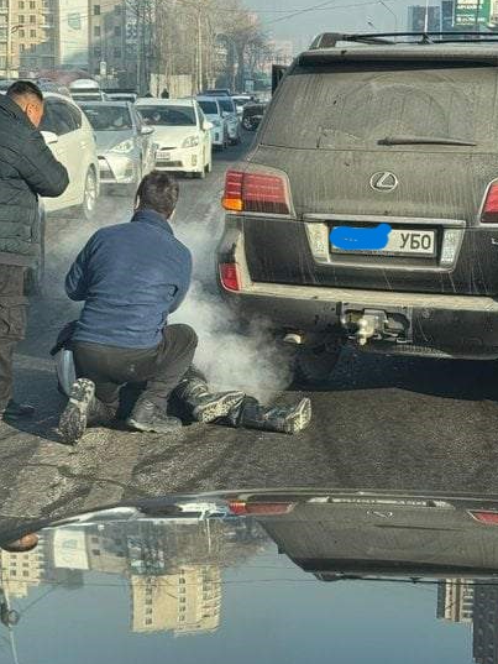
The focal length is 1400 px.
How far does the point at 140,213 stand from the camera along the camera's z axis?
291 inches

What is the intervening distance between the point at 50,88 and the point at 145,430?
1310 cm

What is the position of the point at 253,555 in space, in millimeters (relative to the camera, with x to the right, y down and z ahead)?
(10, 451, 2836)

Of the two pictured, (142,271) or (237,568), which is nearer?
(237,568)

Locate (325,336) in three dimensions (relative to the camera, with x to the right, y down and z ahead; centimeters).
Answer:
(40, 3, 737)

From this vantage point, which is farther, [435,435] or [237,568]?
[435,435]

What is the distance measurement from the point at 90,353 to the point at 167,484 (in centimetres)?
95

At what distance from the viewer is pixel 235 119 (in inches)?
1804

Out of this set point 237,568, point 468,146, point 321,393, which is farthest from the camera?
point 321,393

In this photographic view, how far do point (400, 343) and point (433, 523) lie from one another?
408cm

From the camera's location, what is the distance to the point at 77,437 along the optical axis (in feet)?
22.8

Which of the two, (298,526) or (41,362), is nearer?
(298,526)

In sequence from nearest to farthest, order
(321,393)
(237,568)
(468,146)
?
(237,568) < (468,146) < (321,393)

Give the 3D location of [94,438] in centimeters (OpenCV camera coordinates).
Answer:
(-81, 56, 738)

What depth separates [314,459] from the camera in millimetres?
6822

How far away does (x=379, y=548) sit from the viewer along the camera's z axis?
112 inches

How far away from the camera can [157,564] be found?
2786mm

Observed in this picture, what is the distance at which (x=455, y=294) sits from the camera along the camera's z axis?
6.97m

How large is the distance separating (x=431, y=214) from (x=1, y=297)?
2.38 metres

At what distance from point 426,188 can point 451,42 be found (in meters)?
1.28

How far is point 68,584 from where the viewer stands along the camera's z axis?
269 centimetres

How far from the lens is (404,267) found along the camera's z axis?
276 inches

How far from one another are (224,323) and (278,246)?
30.6 inches
